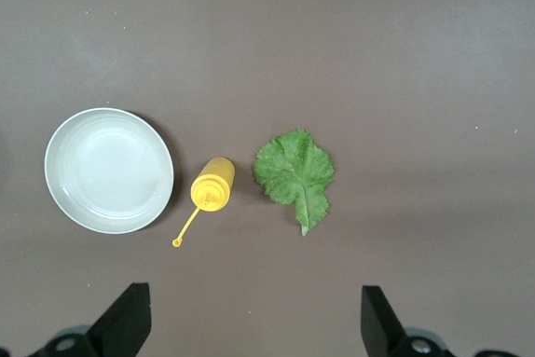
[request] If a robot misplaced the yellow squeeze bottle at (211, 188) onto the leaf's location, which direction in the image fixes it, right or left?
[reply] Left
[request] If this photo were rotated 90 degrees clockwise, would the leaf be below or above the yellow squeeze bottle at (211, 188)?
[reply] Below
